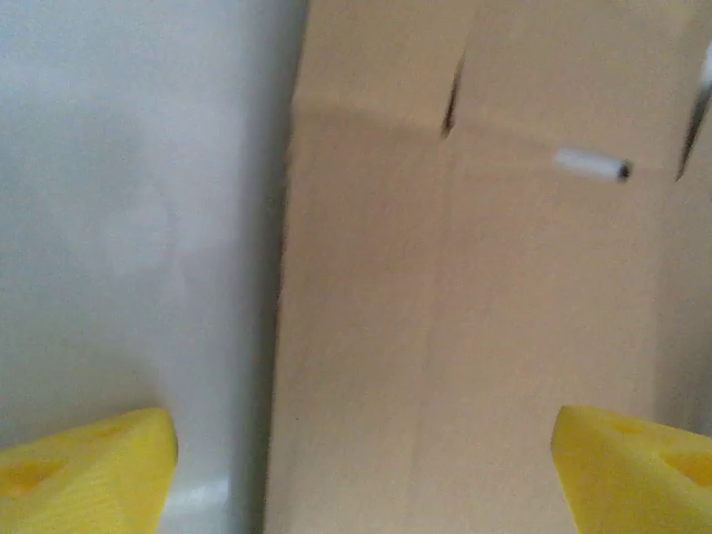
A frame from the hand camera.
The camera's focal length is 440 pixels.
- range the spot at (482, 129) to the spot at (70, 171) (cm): 10.8
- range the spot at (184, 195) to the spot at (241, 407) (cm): 5.2
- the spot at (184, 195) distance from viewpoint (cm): 9.0
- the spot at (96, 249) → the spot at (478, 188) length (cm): 10.6
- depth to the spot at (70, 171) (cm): 7.8
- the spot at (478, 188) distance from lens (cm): 13.8
